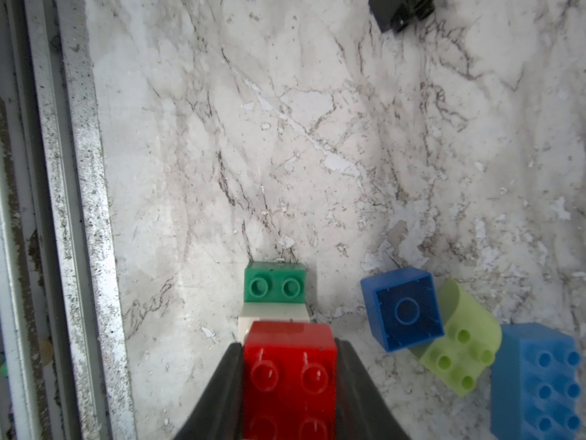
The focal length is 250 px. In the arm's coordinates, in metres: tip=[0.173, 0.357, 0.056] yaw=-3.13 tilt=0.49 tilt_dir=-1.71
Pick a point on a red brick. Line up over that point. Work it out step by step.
Red brick: at (289, 385)
Spot straight below the gripper: (284, 359)
Error right in the image ≈ 0.001 m
Error up in the image ≈ 0.002 m
Image right, in the arm's axes = (cos(yaw), sin(yaw)) = (cos(-3.13), sin(-3.13)) = (-1.000, -0.012)
Image up, in the arm's axes = (-sin(yaw), cos(yaw)) = (0.012, -1.000)
Move = error right * image right + error up * image up = 0.001 * (-1.000, -0.012) + 0.002 * (0.012, -1.000) = (-0.001, -0.002) m
Goal = tip + move = (0.173, 0.357) + (-0.001, -0.002) = (0.172, 0.355) m
Length of the move = sqrt((-0.001)^2 + (-0.002)^2) = 0.002 m
Lined up already (within 0.02 m)? 0.002 < 0.02, so yes
